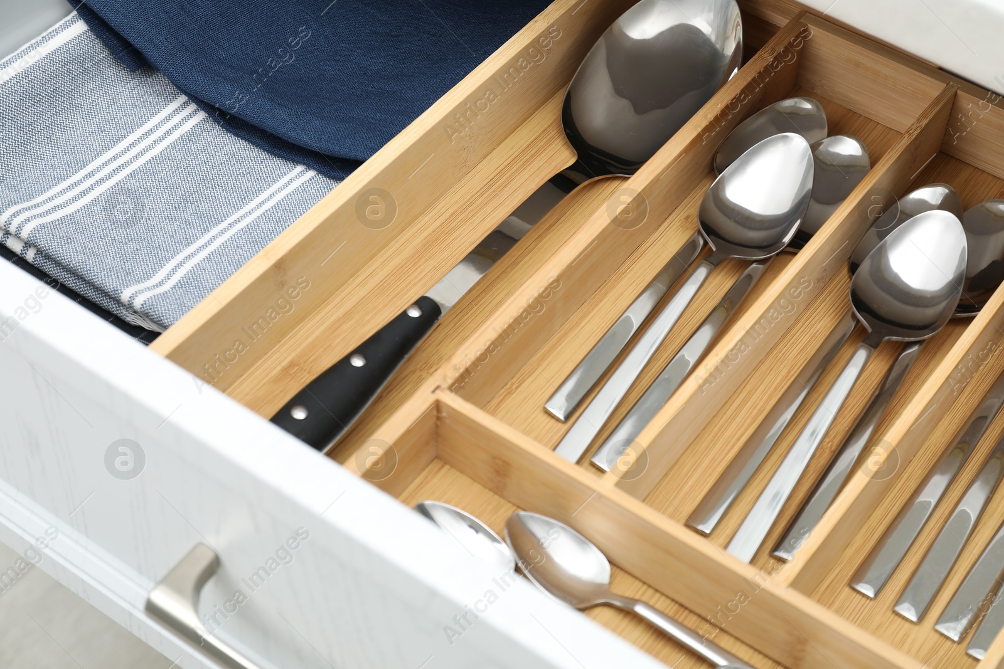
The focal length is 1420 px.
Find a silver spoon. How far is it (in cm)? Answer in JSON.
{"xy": [905, 355], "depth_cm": 64.8}
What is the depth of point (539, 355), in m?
0.65
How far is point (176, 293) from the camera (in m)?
0.64
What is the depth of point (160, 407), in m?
0.49
